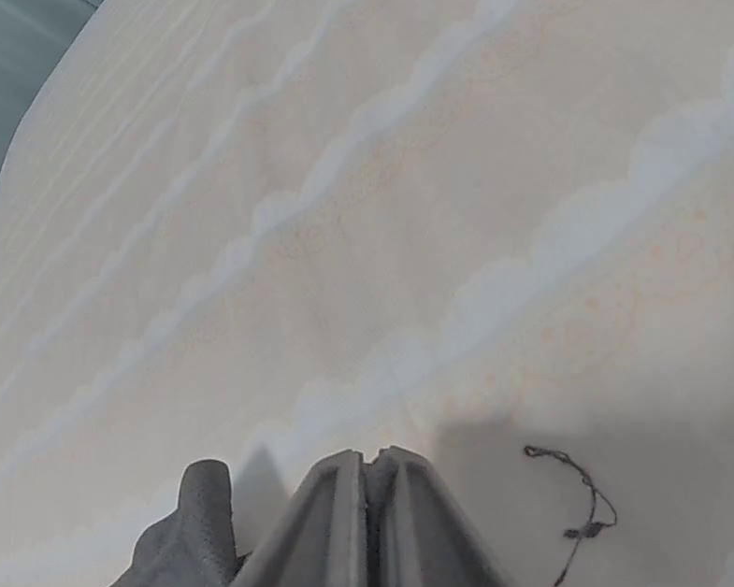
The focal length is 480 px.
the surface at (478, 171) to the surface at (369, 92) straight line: 0.061 metres.
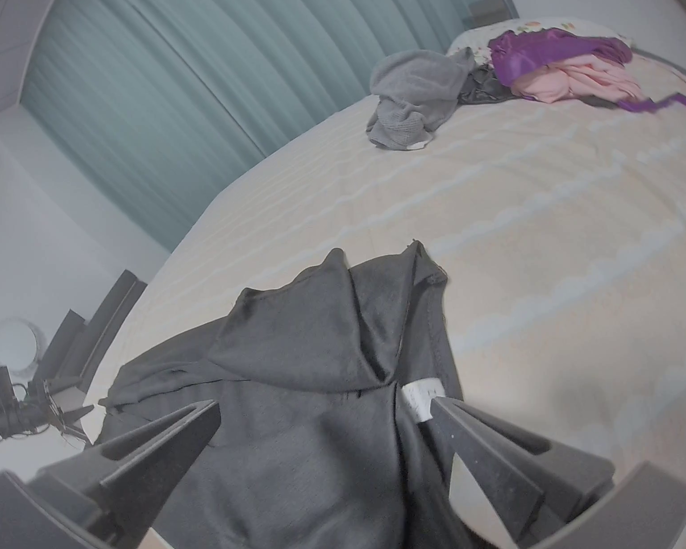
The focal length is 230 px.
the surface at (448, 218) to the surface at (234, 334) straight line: 0.225 metres.
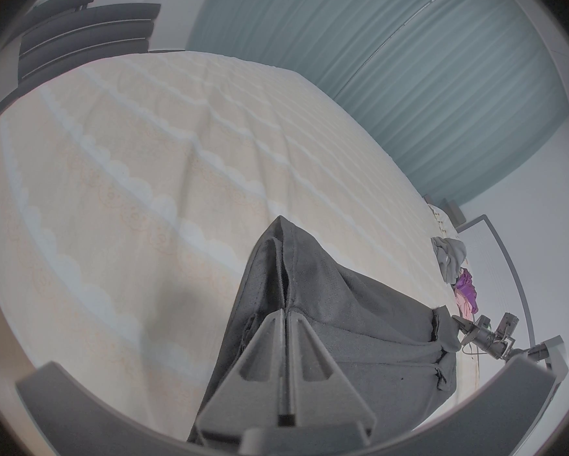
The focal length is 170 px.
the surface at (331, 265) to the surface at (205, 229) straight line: 0.124 metres.
